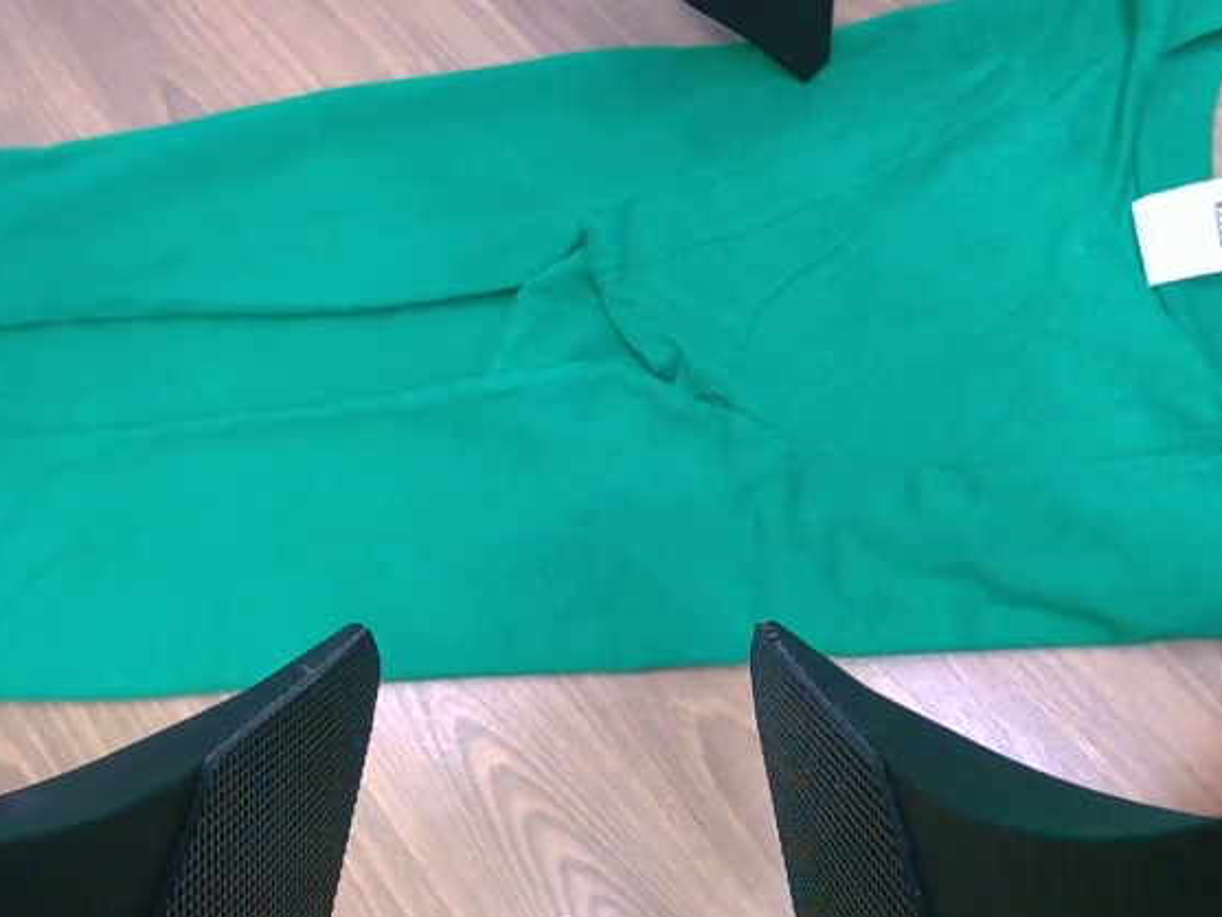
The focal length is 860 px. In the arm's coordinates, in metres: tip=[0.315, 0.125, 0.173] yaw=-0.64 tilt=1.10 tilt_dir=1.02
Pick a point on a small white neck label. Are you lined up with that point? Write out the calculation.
Small white neck label: at (1194, 229)
Where the gripper would land if lowered vertically: (660, 686)
Error right in the picture ≈ 0.186 m
Error up in the picture ≈ 0.146 m
Picture right, in the arm's axes = (cos(yaw), sin(yaw)) = (cos(-0.64), sin(-0.64)) = (0.802, -0.597)
Picture up, in the arm's axes = (-sin(yaw), cos(yaw)) = (0.597, 0.802)
Move = error right × picture right + error up × picture up = 0.186 × (0.802, -0.597) + 0.146 × (0.597, 0.802) = (0.236, 0.006) m
Goal = tip + move = (0.315, 0.125) + (0.236, 0.006) = (0.551, 0.131) m
Length of the move = √(0.236² + 0.006²) = 0.236 m
Lined up (within 0.02 m)? 0.236 ≥ 0.02, so no
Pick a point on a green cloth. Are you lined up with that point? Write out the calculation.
Green cloth: at (611, 360)
Where the gripper would land if lowered vertically: (660, 686)
Error right in the picture ≈ -0.015 m
Error up in the picture ≈ 0.121 m
Picture right, in the arm's axes = (cos(yaw), sin(yaw)) = (cos(-0.64), sin(-0.64)) = (0.802, -0.597)
Picture up, in the arm's axes = (-sin(yaw), cos(yaw)) = (0.597, 0.802)
Move = error right × picture right + error up × picture up = -0.015 × (0.802, -0.597) + 0.121 × (0.597, 0.802) = (0.060, 0.106) m
Goal = tip + move = (0.315, 0.125) + (0.060, 0.106) = (0.375, 0.231) m
Length of the move = √(0.060² + 0.106²) = 0.122 m
Lined up (within 0.02 m)? 0.122 ≥ 0.02, so no
